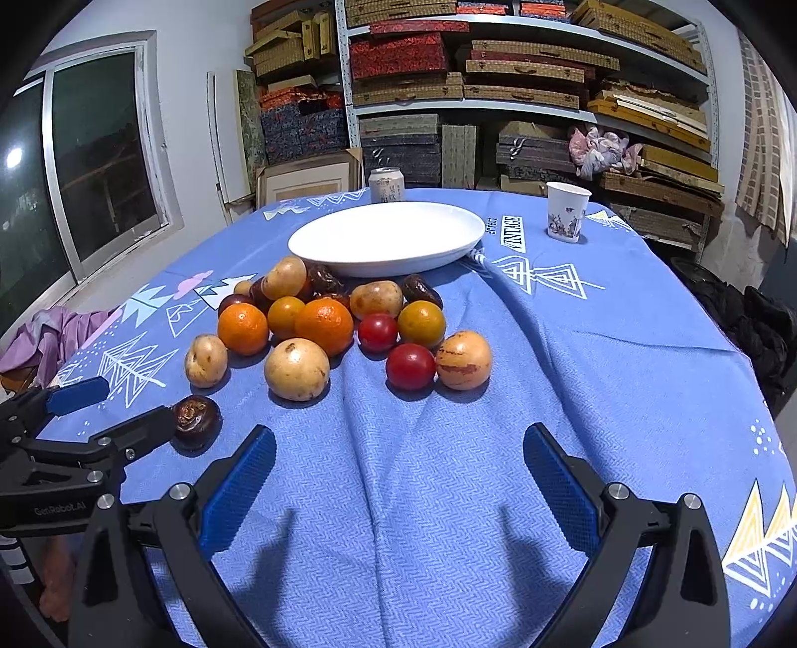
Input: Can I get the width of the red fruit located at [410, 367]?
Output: 0.033 m
